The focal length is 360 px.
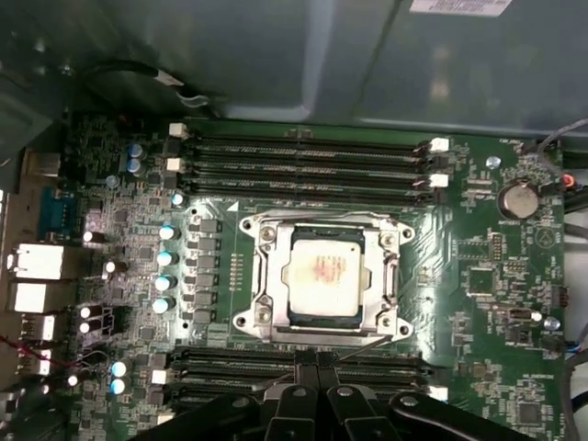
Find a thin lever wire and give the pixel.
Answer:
[365, 349]

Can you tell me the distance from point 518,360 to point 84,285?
25.6 centimetres

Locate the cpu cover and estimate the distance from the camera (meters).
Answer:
(261,275), 0.207 meters

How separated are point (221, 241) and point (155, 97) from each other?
87 mm

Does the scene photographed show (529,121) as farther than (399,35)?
Yes

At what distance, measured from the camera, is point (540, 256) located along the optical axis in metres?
0.21

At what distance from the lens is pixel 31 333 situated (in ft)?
0.63

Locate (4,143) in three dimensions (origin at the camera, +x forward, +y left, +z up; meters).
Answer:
(0.154, 0.125, 0.035)

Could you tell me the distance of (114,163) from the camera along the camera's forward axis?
0.709 feet

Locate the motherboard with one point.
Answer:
(478,275)

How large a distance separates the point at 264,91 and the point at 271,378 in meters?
0.16

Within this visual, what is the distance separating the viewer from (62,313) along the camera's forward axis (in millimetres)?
200

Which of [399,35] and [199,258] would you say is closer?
[399,35]

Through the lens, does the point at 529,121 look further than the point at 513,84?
Yes

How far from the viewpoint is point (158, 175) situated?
0.704 feet

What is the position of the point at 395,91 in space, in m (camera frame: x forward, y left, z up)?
(0.178, -0.050, 0.066)

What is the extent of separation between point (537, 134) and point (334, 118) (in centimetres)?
12.2

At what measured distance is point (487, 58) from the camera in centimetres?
14.4

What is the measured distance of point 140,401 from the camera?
0.20 meters

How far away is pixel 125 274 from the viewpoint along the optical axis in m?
0.21
